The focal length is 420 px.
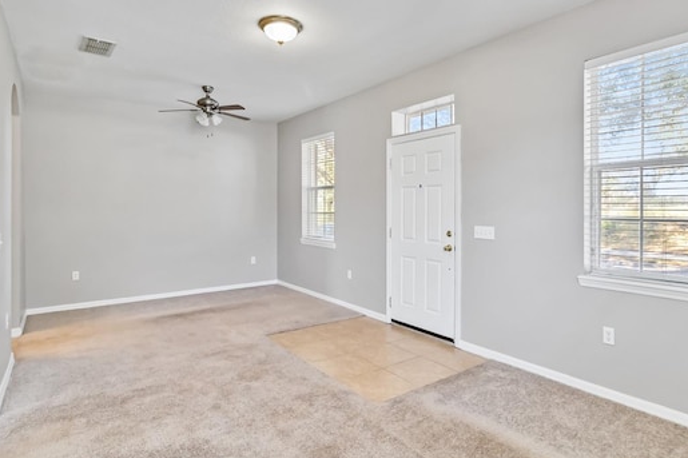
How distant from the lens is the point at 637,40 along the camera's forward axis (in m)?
2.61

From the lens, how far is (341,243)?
5596 mm

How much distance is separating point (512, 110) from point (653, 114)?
40.4 inches

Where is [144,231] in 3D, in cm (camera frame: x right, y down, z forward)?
(-276, 3, 593)

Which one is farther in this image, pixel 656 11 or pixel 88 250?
pixel 88 250

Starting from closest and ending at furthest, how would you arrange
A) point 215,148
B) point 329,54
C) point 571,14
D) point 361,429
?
point 361,429
point 571,14
point 329,54
point 215,148

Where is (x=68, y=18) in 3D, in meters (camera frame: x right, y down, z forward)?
(-2.07, -1.59, 3.19)

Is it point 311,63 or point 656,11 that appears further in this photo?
point 311,63

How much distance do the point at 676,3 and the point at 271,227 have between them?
5836mm

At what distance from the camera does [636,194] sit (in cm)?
268

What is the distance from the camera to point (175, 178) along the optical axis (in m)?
6.12

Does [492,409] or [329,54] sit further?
[329,54]

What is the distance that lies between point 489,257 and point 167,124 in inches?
189

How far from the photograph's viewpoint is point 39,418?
2.69 m

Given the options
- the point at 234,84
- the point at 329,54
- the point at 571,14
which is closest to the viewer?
the point at 571,14

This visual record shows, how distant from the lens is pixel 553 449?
2242mm

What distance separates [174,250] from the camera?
6.17 meters

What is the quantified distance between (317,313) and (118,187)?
3.17 metres

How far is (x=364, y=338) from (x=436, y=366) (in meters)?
0.95

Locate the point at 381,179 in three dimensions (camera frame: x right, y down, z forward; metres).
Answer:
(0.44, -0.58, 4.84)

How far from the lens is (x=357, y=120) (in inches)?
204

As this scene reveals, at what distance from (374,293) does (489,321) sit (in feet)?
5.49

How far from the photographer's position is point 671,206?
8.27ft
